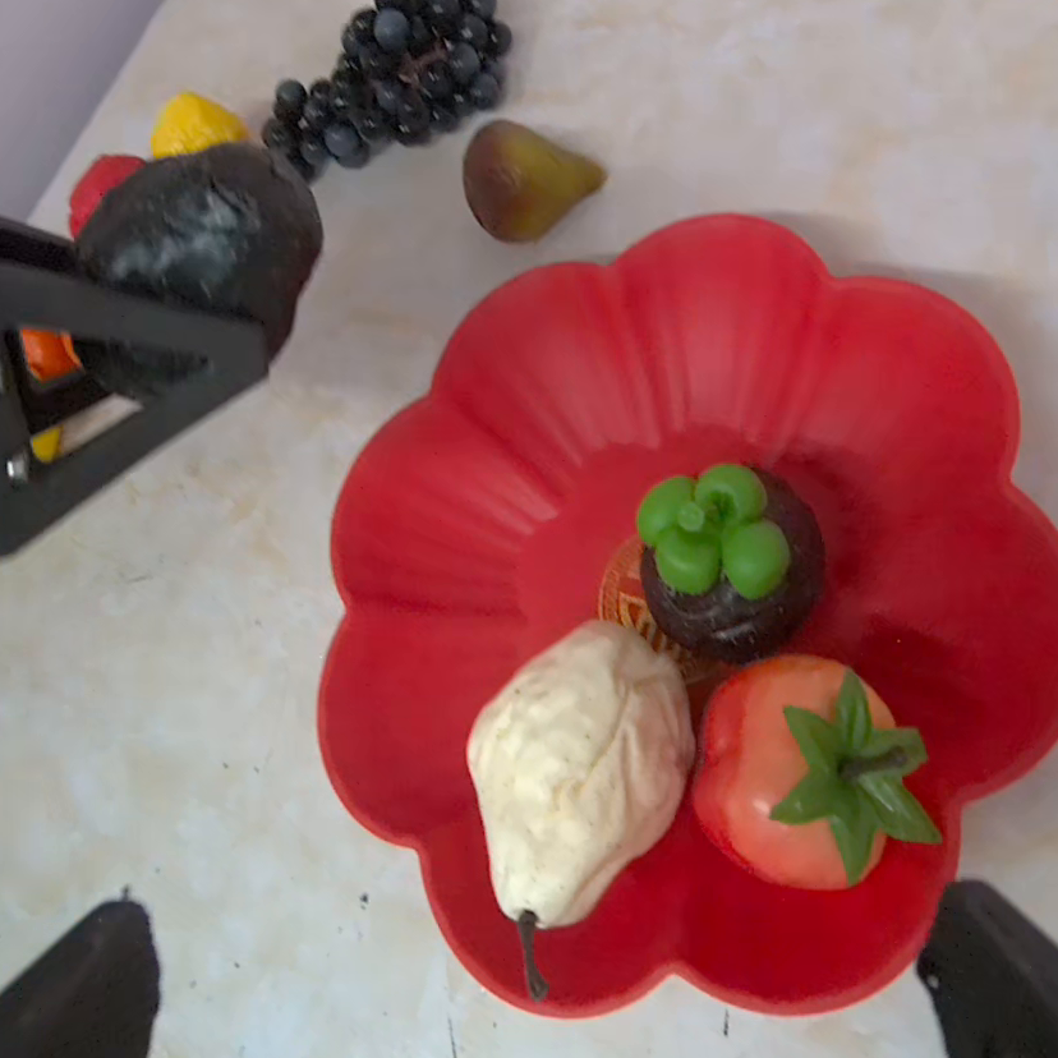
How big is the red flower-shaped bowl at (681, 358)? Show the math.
Real size: about 24.5 cm
Edges: (466, 966), (914, 285)
Size in the image = sqrt((914 - 466)^2 + (966 - 285)^2) = 815 px
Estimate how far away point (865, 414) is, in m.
0.305
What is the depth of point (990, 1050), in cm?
9.0
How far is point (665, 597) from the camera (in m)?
0.283
